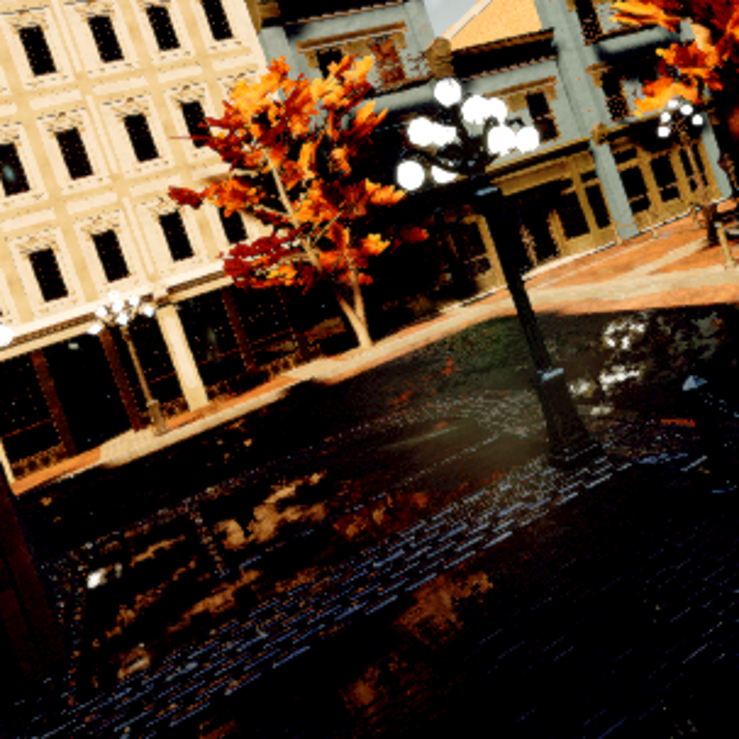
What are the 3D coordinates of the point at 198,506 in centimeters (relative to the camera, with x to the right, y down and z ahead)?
(-221, 173, 1141)

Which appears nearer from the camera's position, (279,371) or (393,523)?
(393,523)

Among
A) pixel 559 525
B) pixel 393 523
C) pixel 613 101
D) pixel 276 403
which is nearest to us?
pixel 559 525

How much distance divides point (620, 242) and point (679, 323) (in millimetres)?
14972

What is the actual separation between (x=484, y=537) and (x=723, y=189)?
87.0 ft

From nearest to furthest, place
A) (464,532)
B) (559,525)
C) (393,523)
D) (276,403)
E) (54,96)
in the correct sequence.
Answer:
(559,525)
(464,532)
(393,523)
(276,403)
(54,96)

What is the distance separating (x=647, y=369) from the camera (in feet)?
32.2

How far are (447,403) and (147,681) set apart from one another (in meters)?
6.57

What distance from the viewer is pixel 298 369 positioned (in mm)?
23743

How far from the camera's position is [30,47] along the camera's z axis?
21.8 m

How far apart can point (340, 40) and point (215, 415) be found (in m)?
12.2

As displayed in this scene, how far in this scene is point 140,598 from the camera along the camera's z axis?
28.1ft

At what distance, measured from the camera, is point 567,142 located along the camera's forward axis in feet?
85.5

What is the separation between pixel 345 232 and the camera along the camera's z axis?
2034 cm

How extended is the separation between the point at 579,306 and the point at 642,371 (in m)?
7.30

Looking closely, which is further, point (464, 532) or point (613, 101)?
point (613, 101)

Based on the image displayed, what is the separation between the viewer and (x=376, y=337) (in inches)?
954

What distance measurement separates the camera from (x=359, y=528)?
26.1 feet

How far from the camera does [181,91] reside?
75.1 ft

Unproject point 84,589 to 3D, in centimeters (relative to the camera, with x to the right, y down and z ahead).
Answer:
(-304, 229, 963)

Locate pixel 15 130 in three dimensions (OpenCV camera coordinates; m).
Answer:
(-9.42, -6.57, 21.74)

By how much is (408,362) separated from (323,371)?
11.6 ft

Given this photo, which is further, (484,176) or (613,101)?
(613,101)
